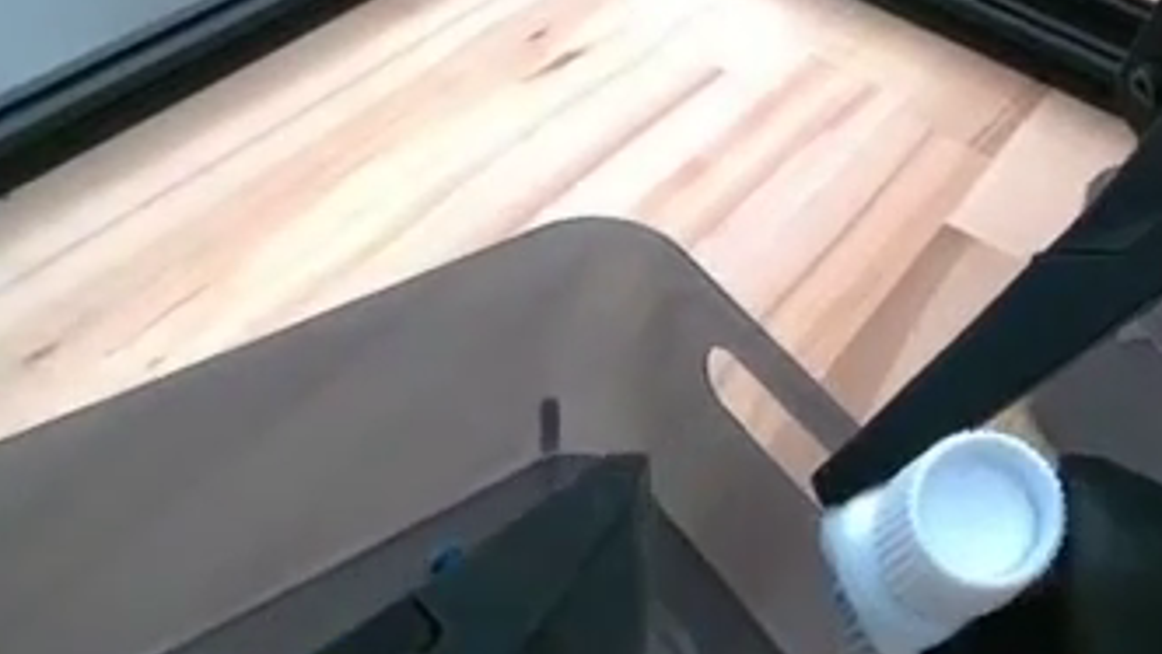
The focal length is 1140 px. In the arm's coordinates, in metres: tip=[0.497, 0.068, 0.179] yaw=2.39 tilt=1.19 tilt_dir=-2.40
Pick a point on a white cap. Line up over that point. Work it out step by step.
White cap: pixel (950, 526)
Where the gripper would land: (859, 515)
Gap right in the picture ≈ 0.008 m
Gap up in the picture ≈ -0.002 m
Picture right, in the arm's axes = (cos(yaw), sin(yaw)) = (cos(2.39), sin(2.39)) = (-0.731, 0.683)
Picture up, in the arm's axes = (-sin(yaw), cos(yaw)) = (-0.683, -0.731)
Move = gap right × picture right + gap up × picture up = 0.008 × (-0.731, 0.683) + (-0.002) × (-0.683, -0.731) = (-0.004, 0.007) m
Goal = tip + move = (0.497, 0.068) + (-0.004, 0.007) = (0.493, 0.075) m
Distance to move = √((-0.004)² + 0.007²) = 0.008 m
Lined up before moving (within 0.02 m)? 0.008 < 0.02, so yes
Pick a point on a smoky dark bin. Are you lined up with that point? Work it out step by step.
Smoky dark bin: pixel (292, 519)
Where the gripper would land: (859, 515)
Gap right in the picture ≈ -0.095 m
Gap up in the picture ≈ 0.099 m
Picture right, in the arm's axes = (cos(yaw), sin(yaw)) = (cos(2.39), sin(2.39)) = (-0.731, 0.683)
Picture up, in the arm's axes = (-sin(yaw), cos(yaw)) = (-0.683, -0.731)
Move = gap right × picture right + gap up × picture up = -0.095 × (-0.731, 0.683) + 0.099 × (-0.683, -0.731) = (0.002, -0.137) m
Goal = tip + move = (0.497, 0.068) + (0.002, -0.137) = (0.499, -0.069) m
Distance to move = √(0.002² + (-0.137)²) = 0.137 m
Lined up (within 0.02 m)? 0.137 ≥ 0.02, so no
